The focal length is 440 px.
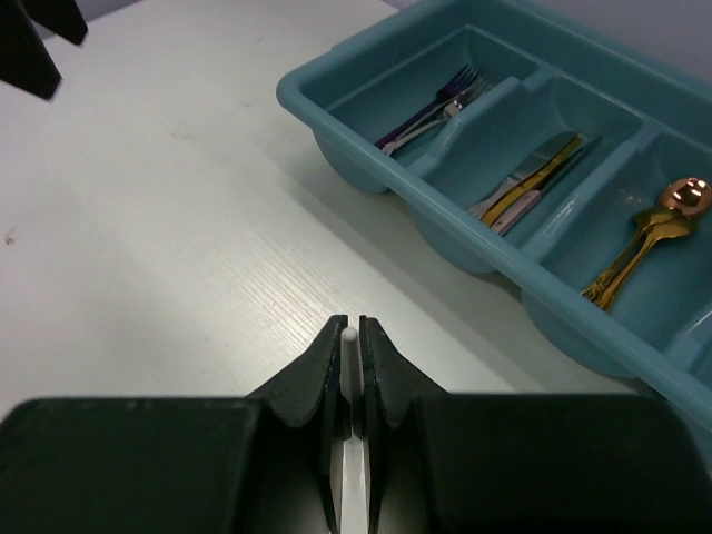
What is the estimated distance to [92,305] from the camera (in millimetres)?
363

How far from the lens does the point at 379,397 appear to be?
8.0 cm

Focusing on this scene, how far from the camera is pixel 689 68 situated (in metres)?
0.43

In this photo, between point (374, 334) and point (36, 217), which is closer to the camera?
point (374, 334)

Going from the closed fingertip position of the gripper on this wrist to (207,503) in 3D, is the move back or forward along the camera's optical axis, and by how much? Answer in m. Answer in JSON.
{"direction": "back", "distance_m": 0.115}

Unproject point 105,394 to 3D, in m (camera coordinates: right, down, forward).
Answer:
(-0.184, 0.096, 0.324)

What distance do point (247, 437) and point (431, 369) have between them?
317 mm

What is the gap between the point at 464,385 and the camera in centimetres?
33.4

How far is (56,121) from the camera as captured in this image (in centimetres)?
48.3

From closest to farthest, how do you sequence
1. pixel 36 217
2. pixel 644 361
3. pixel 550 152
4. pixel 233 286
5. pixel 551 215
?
pixel 644 361 < pixel 551 215 < pixel 233 286 < pixel 36 217 < pixel 550 152

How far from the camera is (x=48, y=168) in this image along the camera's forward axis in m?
0.45

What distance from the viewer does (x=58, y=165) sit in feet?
1.47

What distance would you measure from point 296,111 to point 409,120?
0.497 ft

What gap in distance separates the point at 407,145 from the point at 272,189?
149 millimetres

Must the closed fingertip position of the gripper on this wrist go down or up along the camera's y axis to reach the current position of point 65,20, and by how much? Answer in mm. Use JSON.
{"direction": "up", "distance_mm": 159}

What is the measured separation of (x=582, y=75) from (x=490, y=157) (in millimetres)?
134

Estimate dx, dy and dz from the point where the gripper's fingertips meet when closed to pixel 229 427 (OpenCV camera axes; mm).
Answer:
(-11, -6, -110)

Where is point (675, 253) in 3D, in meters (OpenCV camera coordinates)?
(0.292, -0.011, 0.391)

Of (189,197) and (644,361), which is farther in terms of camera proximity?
(189,197)

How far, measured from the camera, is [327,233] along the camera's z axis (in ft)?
1.34

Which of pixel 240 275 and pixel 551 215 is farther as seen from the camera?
pixel 240 275

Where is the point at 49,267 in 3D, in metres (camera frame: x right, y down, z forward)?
(-0.266, 0.002, 0.382)

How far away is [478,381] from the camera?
33.6 cm

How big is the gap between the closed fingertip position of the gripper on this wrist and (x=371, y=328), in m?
0.02

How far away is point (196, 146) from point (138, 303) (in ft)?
0.62

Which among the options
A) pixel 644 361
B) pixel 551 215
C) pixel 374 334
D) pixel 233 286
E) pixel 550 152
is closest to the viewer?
pixel 374 334

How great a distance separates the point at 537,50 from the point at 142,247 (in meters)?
0.45
